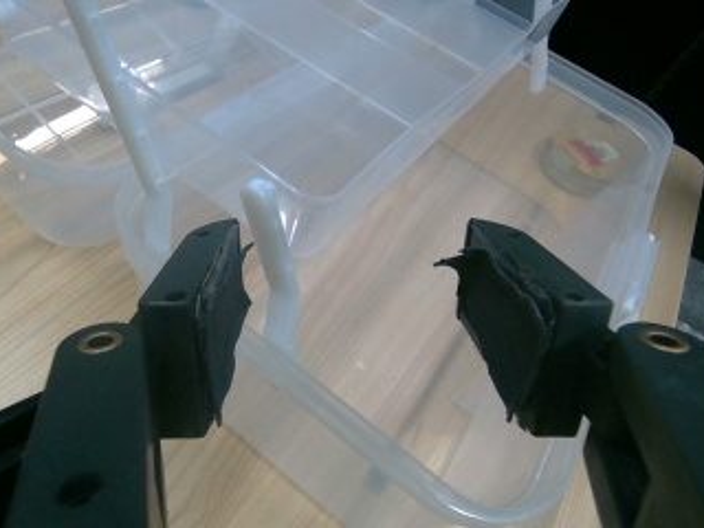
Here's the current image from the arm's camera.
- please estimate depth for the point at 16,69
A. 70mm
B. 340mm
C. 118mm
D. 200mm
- B
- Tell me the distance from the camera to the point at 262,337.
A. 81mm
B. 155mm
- B
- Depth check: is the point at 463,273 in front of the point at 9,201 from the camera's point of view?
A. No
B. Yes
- B
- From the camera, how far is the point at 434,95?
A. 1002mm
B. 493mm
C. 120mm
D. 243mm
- D
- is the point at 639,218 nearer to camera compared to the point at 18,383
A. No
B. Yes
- A
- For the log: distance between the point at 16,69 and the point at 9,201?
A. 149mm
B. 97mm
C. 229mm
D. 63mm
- A
